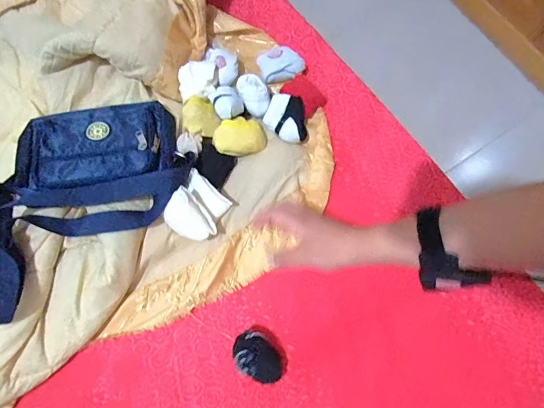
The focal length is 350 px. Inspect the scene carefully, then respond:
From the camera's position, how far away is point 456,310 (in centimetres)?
51.5

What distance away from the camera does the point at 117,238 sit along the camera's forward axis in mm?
484

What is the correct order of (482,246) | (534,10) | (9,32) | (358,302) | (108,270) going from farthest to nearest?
1. (534,10)
2. (9,32)
3. (358,302)
4. (108,270)
5. (482,246)

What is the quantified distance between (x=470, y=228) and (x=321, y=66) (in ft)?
1.40

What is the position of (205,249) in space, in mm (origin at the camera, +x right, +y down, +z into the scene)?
(-103, 70, 544)

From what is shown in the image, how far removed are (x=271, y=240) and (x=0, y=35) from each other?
2.055ft

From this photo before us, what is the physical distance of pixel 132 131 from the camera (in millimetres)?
523

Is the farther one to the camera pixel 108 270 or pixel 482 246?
pixel 108 270

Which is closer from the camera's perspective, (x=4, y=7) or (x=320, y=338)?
(x=320, y=338)

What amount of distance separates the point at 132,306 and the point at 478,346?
0.51 metres

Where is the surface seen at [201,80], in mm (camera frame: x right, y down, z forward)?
(-115, -202, 579)

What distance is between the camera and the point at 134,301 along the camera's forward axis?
0.53m

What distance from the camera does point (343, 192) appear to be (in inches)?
22.65

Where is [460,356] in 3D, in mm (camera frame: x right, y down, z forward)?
(271, 220, 509)

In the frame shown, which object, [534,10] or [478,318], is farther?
[534,10]

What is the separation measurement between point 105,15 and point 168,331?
19.48 inches

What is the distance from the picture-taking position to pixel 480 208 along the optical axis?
0.33 metres

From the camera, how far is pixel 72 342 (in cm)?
49.3

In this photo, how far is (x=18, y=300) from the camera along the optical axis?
0.45 meters

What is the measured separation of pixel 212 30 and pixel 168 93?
0.16 metres

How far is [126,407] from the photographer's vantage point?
499 mm

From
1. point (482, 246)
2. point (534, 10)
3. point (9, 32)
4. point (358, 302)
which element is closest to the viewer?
point (482, 246)

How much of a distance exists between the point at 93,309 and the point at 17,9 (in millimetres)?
593
